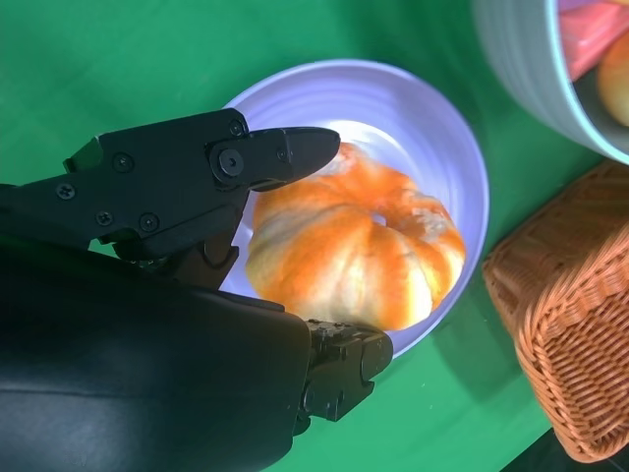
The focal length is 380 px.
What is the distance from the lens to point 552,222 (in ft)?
0.834

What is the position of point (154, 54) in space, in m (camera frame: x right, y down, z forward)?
(-0.077, -0.085, 0.177)

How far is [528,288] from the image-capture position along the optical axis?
21.9 centimetres

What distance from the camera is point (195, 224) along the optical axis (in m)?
0.102

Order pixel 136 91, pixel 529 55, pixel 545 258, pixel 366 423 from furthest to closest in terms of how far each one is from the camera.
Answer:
pixel 366 423
pixel 545 258
pixel 136 91
pixel 529 55

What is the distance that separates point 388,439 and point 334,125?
0.878 feet

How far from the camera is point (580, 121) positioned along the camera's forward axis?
14.4cm

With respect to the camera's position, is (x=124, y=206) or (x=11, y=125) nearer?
(x=124, y=206)

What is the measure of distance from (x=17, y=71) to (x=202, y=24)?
83mm

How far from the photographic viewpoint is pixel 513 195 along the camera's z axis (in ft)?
0.866

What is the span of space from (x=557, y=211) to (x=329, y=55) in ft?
0.614

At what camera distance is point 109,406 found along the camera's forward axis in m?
0.066

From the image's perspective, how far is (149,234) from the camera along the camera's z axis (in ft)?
0.310

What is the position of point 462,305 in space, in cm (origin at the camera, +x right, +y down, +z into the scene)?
(11.0, 5.4, 29.1)

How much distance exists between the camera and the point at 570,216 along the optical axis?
0.248 metres

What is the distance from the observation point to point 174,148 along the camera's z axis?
0.097 metres

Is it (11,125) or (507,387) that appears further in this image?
(507,387)

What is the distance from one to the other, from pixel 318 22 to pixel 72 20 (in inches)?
4.39

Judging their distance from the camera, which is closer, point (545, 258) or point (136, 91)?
point (136, 91)

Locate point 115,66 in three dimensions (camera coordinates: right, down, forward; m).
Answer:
(-0.094, -0.078, 0.174)

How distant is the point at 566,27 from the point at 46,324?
23.9cm

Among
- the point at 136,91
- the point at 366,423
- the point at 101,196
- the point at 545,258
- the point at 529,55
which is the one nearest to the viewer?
the point at 101,196

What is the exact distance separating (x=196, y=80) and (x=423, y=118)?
0.121 meters
